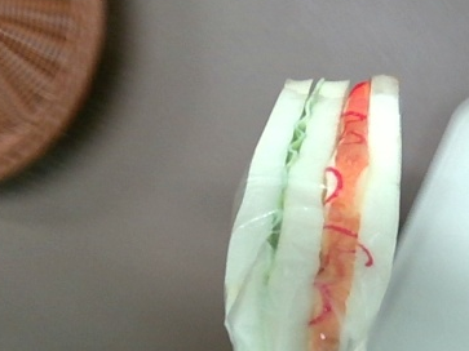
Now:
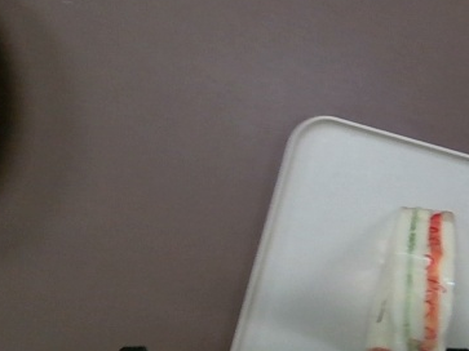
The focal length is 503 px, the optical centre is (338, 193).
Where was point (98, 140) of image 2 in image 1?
[228, 92]
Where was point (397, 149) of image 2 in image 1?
out of view
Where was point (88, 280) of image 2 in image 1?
[202, 249]
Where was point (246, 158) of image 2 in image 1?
hidden
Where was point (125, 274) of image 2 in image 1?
hidden
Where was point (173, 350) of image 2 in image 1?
hidden
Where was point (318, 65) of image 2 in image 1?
out of view
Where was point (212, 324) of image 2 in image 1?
hidden
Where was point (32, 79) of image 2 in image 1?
[157, 11]
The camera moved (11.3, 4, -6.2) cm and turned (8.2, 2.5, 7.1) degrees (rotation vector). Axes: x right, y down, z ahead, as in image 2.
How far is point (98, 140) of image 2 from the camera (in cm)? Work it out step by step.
Same point in image 1: (228, 92)
Lens distortion: small
Without the rotation = (228, 92) rotated by (-8.2, -2.5, -7.1) degrees = (200, 180)
Disparity in x = 200 - 98 = 102 px
Pixels from centre = 200 - 338 = -138 px
Depth = (focal length * move right - pixels from centre * move ahead) / disparity = (503 * 11.3 - (-138) * (-6.2)) / 102 = (5683.9 - 855.6) / 102 = 4828.3 / 102 = 47.3 cm
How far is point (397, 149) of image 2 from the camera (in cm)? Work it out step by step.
Same point in image 1: out of view, so can't triangulate
Depth by eye ≈ 45.8 cm
